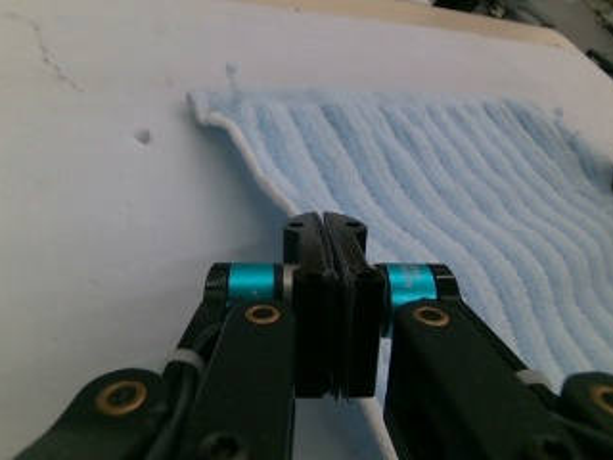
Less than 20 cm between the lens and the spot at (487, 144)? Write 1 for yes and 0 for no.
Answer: 0
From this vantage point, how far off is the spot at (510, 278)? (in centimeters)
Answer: About 17.6 cm
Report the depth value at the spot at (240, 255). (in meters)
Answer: About 0.125 m
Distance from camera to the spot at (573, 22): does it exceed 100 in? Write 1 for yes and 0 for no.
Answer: 1
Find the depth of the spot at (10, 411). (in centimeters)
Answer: About 8.1 cm
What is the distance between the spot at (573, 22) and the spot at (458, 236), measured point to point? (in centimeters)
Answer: About 407.1 cm
